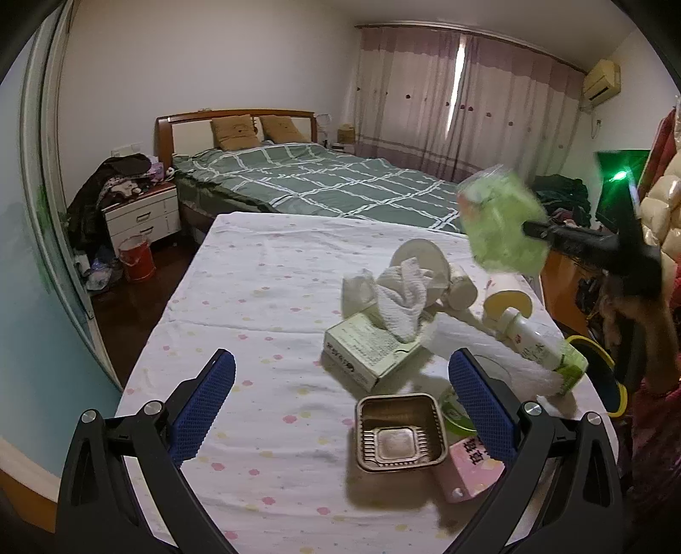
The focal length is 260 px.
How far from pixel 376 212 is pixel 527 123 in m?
2.564

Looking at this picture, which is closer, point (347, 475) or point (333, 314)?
point (347, 475)

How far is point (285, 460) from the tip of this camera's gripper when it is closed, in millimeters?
124

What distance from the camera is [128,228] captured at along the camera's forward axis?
133.9 cm

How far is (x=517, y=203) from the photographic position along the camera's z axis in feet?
0.778

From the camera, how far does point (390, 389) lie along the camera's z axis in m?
0.243

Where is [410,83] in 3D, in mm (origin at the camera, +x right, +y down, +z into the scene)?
(917, -2477, 2511)

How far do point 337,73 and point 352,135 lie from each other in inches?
37.94

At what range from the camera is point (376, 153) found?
10.369 feet

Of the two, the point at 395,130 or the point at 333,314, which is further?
the point at 395,130

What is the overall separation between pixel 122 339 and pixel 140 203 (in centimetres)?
92.1

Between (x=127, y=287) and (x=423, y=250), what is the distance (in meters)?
1.821

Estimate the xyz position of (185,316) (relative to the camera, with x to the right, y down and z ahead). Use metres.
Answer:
(-0.189, 0.044, 0.284)

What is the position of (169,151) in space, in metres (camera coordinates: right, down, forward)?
(-1.367, -1.052, 1.614)

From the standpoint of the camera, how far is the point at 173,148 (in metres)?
1.630

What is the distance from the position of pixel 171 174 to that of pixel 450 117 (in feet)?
9.779

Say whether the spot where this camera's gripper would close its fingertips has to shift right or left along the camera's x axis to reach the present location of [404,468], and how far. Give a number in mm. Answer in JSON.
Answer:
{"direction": "right", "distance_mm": 48}

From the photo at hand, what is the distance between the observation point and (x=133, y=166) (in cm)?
126.4

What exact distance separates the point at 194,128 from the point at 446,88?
2781 millimetres

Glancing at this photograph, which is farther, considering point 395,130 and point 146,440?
point 395,130

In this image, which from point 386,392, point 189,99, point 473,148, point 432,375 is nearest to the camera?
point 386,392

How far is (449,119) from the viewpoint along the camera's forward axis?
248.6cm

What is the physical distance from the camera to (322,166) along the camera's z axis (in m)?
1.950

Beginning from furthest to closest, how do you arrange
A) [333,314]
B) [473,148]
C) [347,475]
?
[473,148], [333,314], [347,475]

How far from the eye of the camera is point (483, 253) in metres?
0.270

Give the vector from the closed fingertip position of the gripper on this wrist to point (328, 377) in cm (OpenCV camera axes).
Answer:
(-0.9, 6.0, 11.7)

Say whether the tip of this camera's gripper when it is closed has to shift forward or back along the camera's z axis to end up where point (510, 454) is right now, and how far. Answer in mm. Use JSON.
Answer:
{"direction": "back", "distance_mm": 77}
